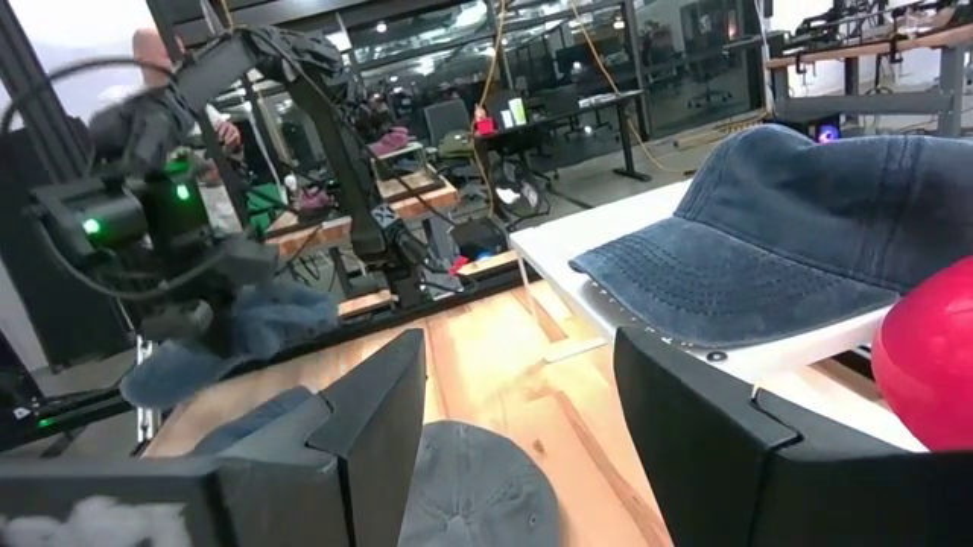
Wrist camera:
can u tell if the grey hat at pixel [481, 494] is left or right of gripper left
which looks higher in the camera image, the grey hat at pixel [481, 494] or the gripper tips the gripper tips
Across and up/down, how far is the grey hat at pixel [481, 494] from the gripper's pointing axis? 1.3 cm to the left; 22.9 cm down
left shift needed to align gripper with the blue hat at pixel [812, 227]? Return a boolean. false
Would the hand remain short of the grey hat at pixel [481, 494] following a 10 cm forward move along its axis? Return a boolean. true
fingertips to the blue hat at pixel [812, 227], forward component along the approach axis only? 14.3 cm
